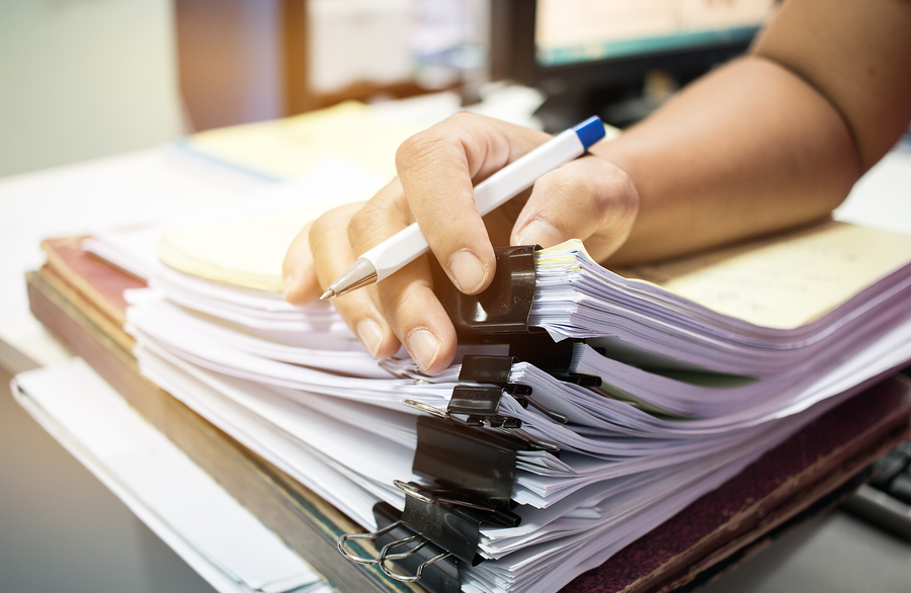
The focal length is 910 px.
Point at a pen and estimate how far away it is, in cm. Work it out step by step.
Position in the image: (484, 203)
Opposite edges: (320, 299), (603, 124)
Size in pixels = sqrt((603 - 320)**2 + (299 - 124)**2) = 333 px
True size ~ 12.5 cm
Depth = focal length * true size / size in pixels = 910 * 12.5 / 333 = 34.2 cm
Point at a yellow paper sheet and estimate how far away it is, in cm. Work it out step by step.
Position in the image: (309, 142)
Opposite edges: (191, 148), (420, 128)
Size in pixels = sqrt((420 - 191)**2 + (148 - 128)**2) = 230 px
True size ~ 20.1 cm
Depth = focal length * true size / size in pixels = 910 * 20.1 / 230 = 79.5 cm
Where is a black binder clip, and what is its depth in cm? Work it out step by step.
Position in the image: (508, 316)
Opposite edges: (431, 261), (593, 387)
Size in pixels = sqrt((593 - 431)**2 + (387 - 261)**2) = 205 px
True size ~ 6.8 cm
Depth = focal length * true size / size in pixels = 910 * 6.8 / 205 = 30.2 cm
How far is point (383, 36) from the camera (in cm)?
105.7
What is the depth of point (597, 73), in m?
0.881
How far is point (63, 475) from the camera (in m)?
0.410
